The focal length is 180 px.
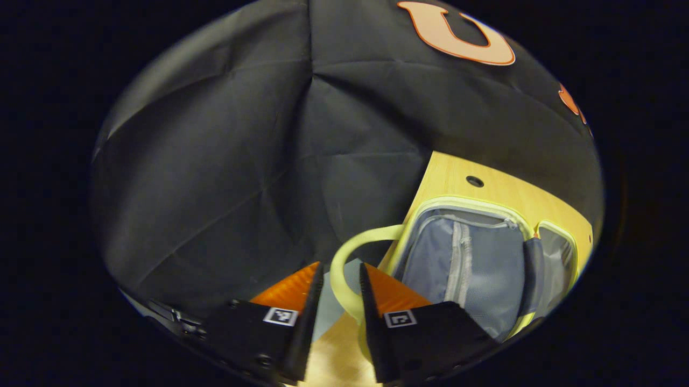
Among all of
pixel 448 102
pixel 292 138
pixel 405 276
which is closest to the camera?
pixel 405 276

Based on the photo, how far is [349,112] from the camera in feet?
1.645

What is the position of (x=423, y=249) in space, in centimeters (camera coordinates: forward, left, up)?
(21.5, -11.3, -8.5)

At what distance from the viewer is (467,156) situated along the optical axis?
44.0cm

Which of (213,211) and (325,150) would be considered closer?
(213,211)

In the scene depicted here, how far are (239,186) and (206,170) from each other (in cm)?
11.3

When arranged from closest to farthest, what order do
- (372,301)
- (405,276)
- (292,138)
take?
(372,301), (405,276), (292,138)

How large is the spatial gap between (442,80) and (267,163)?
0.561 meters

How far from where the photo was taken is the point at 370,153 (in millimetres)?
579

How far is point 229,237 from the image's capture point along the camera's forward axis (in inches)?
17.41

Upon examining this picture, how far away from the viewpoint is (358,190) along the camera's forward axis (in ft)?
2.104

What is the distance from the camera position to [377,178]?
0.620 metres

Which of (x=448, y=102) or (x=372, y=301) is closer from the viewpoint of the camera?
(x=372, y=301)

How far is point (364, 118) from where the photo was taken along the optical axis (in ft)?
1.664

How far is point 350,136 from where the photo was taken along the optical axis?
551 millimetres

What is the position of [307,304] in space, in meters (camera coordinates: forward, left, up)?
(0.081, 0.021, -0.072)

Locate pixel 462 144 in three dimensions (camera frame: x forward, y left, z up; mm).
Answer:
(418, -365, 180)

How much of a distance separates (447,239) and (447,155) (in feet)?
1.291

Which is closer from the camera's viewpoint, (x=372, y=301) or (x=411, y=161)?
(x=372, y=301)

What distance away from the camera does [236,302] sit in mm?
65

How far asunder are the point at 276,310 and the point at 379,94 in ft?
1.872

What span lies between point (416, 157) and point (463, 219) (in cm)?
36.6

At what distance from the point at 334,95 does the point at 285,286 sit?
0.580 m
